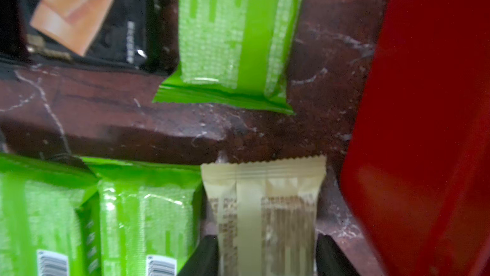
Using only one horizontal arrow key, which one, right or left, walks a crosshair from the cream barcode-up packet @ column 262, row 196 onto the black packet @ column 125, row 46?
left
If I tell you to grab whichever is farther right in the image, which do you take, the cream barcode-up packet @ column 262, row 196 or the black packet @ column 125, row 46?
the cream barcode-up packet
